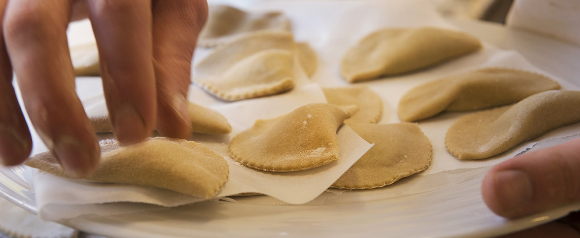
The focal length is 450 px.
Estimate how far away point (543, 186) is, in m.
0.15
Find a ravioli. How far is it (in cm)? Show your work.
Location: (153, 167)
Edge pixels: (28, 159), (228, 170)
Span in pixels = √((228 - 28)² + (170 - 159)²) = 200 px
Physical span ≈ 7.7 cm
Depth = focal length × physical span / span in pixels = 450 × 7.7 / 200 = 17.3 cm
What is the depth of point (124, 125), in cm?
13.8
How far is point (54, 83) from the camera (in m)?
0.13
